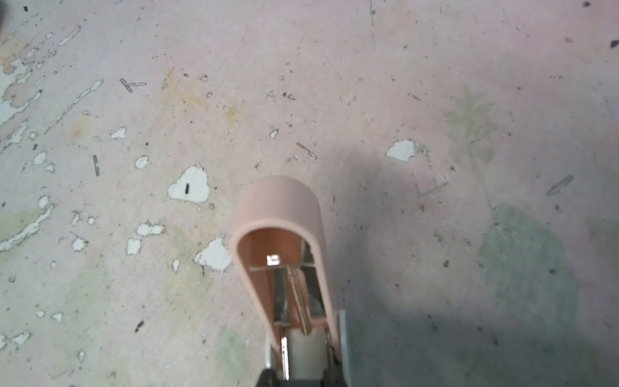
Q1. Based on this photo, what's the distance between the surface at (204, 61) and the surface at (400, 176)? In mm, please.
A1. Around 120mm, point to point.

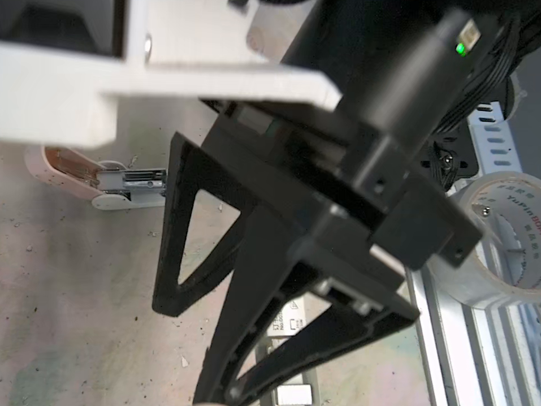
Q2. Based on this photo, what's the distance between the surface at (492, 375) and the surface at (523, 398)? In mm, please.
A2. Around 27mm, point to point.

